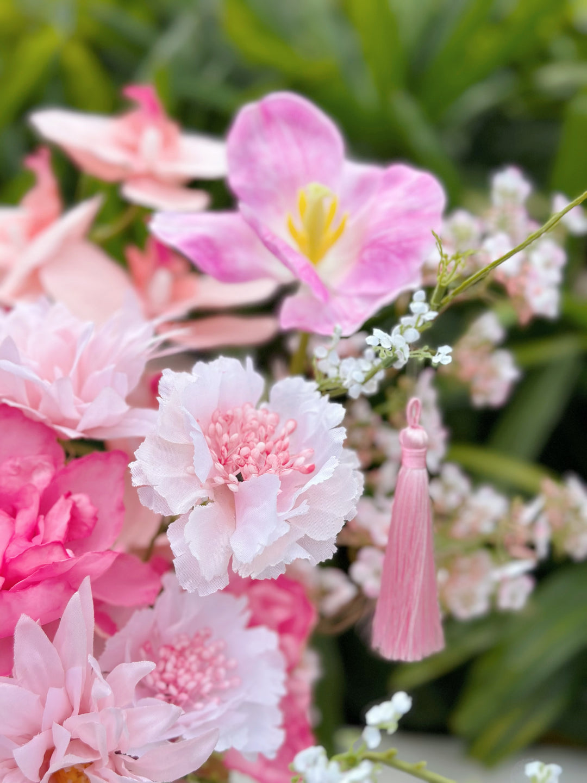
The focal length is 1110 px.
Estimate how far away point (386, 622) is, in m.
0.349
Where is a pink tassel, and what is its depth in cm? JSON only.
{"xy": [410, 560], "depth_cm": 34.7}
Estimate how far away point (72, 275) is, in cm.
45.8
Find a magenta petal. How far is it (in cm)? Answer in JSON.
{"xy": [395, 235], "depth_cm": 38.4}
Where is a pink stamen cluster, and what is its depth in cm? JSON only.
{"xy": [252, 446], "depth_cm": 32.1}
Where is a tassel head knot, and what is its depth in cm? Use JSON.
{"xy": [413, 437], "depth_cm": 34.2}
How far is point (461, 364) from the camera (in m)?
0.460
